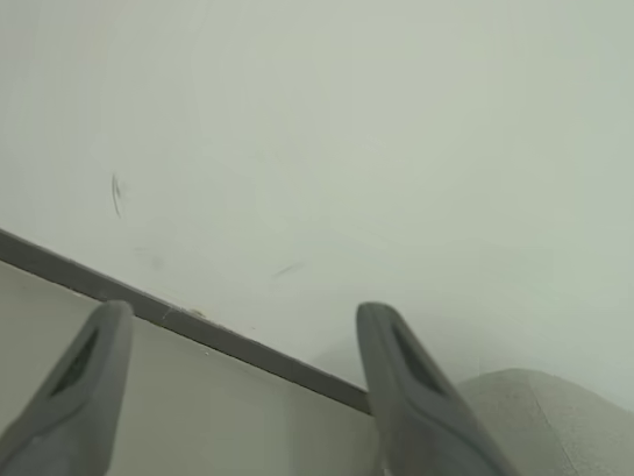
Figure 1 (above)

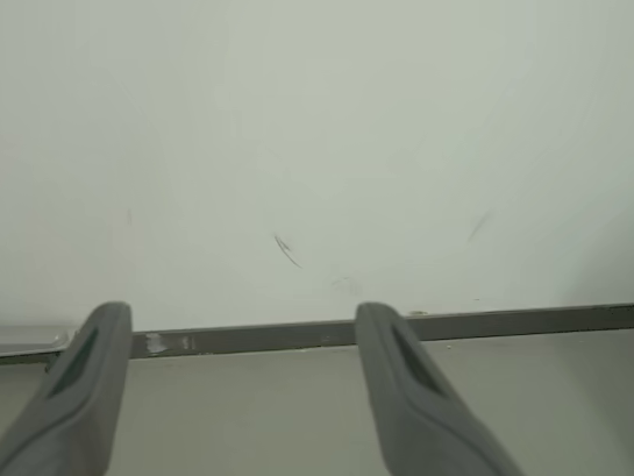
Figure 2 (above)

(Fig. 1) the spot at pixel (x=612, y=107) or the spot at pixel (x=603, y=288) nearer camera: the spot at pixel (x=612, y=107)
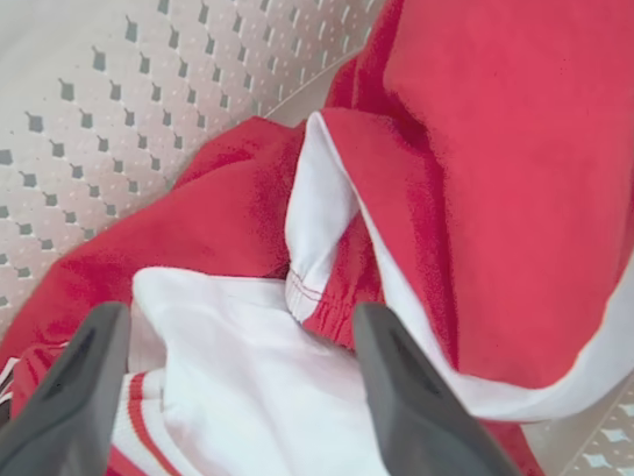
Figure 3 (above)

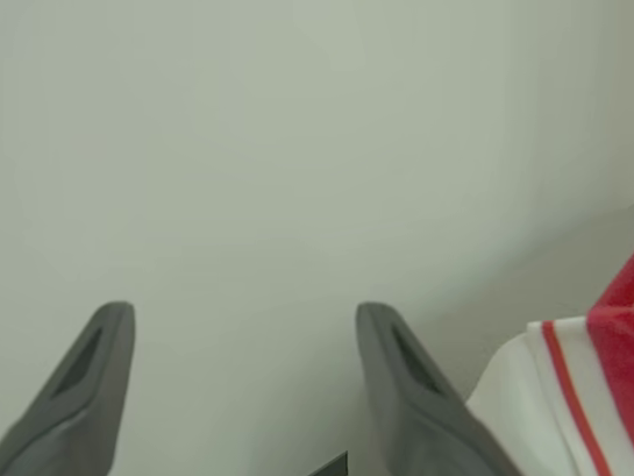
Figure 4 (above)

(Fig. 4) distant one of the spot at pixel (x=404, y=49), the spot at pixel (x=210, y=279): the spot at pixel (x=404, y=49)
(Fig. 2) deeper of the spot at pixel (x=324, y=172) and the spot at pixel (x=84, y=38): the spot at pixel (x=324, y=172)
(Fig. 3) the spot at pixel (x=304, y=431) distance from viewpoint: 161mm
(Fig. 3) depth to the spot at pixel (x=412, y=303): 166mm
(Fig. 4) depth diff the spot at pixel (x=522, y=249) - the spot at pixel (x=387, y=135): 322mm
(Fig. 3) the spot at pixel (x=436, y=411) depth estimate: 78mm
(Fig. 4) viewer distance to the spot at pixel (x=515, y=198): 1175mm
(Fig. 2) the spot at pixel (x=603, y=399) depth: 820mm
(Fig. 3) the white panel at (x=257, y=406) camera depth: 160mm
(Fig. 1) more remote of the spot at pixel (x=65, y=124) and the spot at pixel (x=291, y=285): the spot at pixel (x=291, y=285)
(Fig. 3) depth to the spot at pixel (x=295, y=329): 191mm
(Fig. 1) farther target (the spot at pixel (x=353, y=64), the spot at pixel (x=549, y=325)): the spot at pixel (x=549, y=325)
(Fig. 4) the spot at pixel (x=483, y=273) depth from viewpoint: 1152mm
